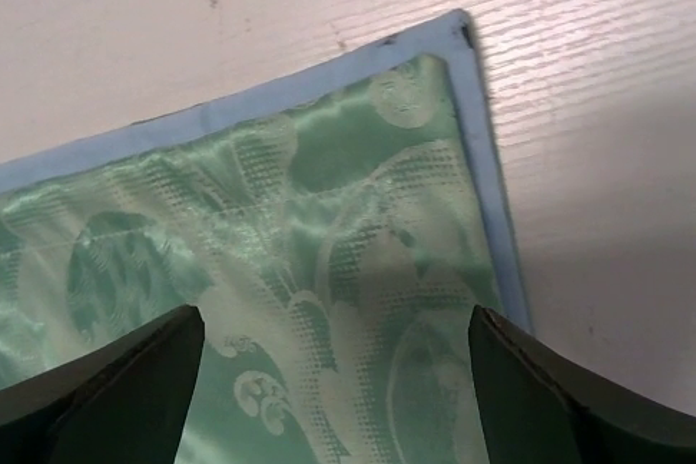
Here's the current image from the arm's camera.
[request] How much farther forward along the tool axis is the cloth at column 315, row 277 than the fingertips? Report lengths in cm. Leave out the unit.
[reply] 3.7
